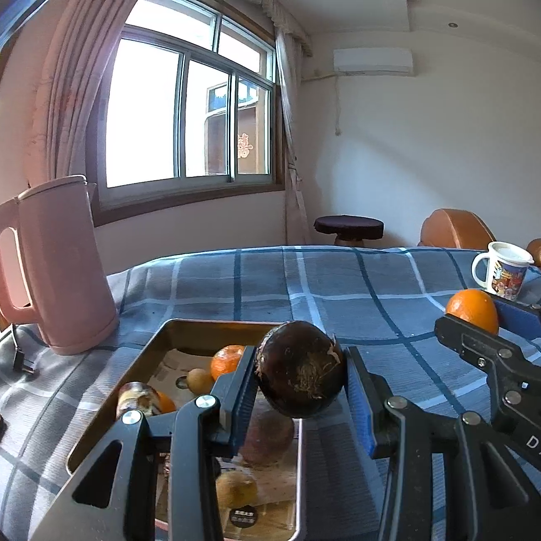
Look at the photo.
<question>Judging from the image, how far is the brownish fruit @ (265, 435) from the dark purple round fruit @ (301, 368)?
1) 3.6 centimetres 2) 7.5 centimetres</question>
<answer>2) 7.5 centimetres</answer>
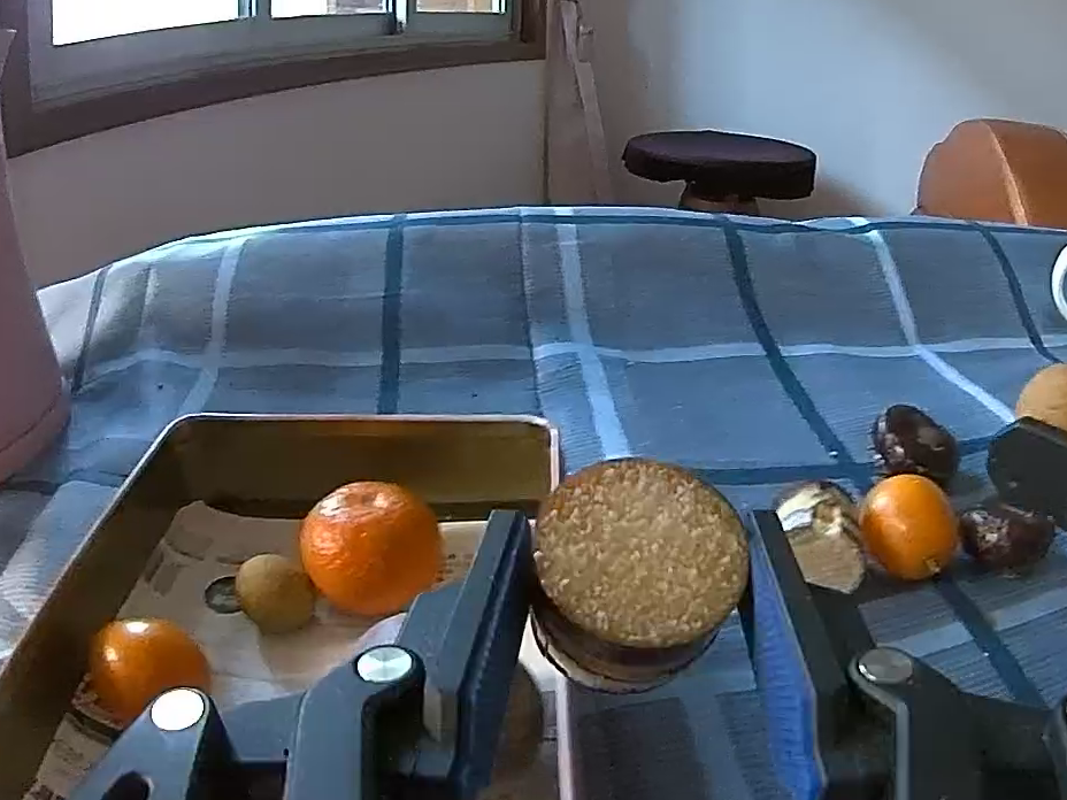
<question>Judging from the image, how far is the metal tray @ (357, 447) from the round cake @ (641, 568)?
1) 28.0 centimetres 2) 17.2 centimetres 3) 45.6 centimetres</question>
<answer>2) 17.2 centimetres</answer>
